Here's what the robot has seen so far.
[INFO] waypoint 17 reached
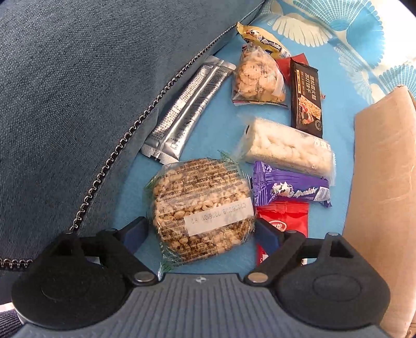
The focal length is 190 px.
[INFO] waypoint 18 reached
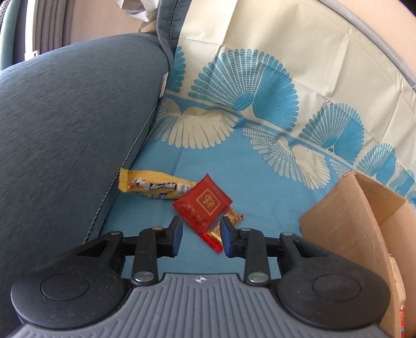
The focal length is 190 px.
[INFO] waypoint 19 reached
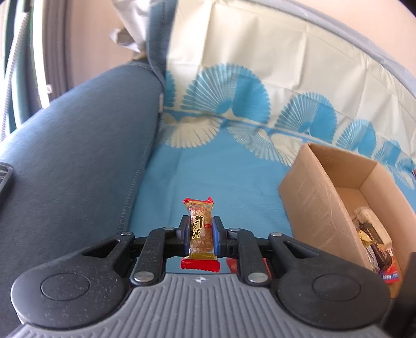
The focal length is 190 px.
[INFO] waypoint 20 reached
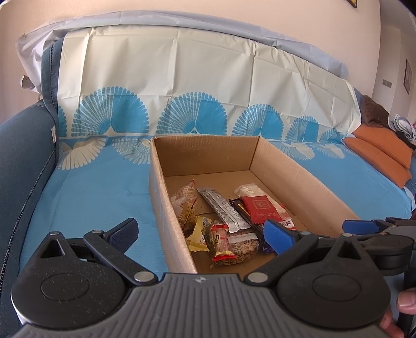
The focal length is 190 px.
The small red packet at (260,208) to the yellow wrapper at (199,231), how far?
The small red packet at (260,208) and the yellow wrapper at (199,231) sit about 4.8 inches from each other.

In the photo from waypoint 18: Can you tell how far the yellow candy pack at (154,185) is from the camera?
The yellow candy pack at (154,185) is at a depth of 9.0 inches.

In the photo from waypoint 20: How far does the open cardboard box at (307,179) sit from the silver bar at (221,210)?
The direct distance between the silver bar at (221,210) and the open cardboard box at (307,179) works out to 7.4 inches.

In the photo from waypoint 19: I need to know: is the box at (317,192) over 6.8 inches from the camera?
yes

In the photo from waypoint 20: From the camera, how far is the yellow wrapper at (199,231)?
The range from the camera to the yellow wrapper at (199,231) is 10.5 inches.

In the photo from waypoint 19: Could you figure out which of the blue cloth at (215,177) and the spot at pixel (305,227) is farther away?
Checking the blue cloth at (215,177) against the spot at pixel (305,227), the farther from the camera turns out to be the blue cloth at (215,177).

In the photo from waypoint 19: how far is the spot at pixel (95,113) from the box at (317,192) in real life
distance from the box at (317,192) to the spot at pixel (95,113) is roughly 14.2 inches

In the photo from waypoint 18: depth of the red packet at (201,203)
Along the camera's viewing axis, the red packet at (201,203) is 9.7 inches out.

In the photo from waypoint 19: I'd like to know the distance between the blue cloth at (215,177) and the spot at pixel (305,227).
Between the blue cloth at (215,177) and the spot at pixel (305,227), the distance is 8.2 inches.

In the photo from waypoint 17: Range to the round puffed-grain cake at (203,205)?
From the lens, the round puffed-grain cake at (203,205) is about 5.2 inches away.

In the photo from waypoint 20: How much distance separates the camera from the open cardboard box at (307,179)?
The estimated depth of the open cardboard box at (307,179) from the camera is 14.0 inches.

